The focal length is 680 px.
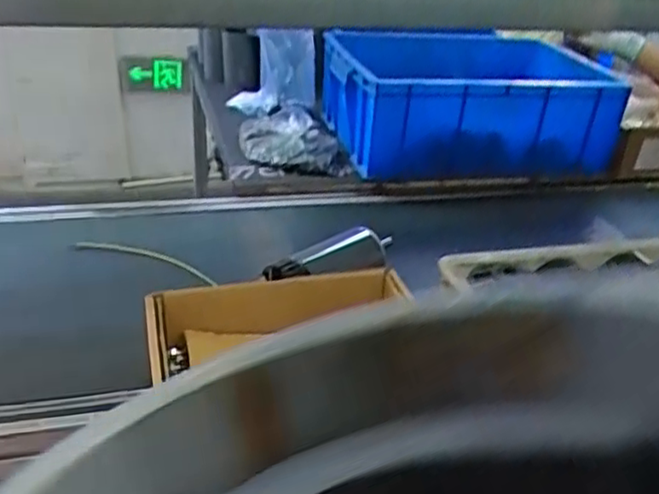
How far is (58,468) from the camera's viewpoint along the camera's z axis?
66.1 centimetres

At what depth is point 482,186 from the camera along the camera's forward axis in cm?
130.6

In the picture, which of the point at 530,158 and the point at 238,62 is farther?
the point at 238,62

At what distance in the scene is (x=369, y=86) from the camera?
3.647ft

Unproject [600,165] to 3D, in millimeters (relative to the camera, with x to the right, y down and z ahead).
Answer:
(509, -153, 1280)

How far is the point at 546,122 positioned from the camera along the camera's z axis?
122.0 centimetres

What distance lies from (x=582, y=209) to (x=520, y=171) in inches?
6.14

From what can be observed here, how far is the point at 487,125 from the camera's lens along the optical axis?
4.017 feet

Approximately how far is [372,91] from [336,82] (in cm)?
15.5

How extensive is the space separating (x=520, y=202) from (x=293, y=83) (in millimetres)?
558

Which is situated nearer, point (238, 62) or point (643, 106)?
point (643, 106)

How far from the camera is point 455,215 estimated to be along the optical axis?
136.1 cm

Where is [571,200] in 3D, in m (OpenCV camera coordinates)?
(0.468, -0.090, 1.318)

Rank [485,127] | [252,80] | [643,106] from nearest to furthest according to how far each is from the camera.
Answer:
[485,127] < [643,106] < [252,80]

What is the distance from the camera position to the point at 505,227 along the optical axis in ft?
4.40

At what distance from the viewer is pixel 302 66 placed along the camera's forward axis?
59.06 inches

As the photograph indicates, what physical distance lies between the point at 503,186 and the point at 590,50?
0.55m

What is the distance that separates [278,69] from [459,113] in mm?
428

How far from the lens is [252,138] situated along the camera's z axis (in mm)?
1308

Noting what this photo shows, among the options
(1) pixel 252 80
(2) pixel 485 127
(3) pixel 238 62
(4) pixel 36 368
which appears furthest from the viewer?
(1) pixel 252 80

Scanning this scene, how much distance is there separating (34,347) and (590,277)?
28.83 inches

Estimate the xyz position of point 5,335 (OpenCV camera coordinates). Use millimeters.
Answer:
(-447, 122, 941)

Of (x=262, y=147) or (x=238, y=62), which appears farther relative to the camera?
(x=238, y=62)
